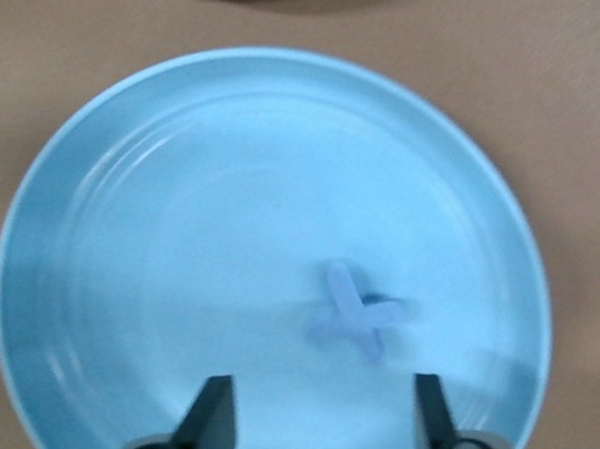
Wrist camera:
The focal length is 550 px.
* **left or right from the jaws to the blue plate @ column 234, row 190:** Left
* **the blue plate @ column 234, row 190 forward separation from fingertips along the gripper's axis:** 5.7 cm
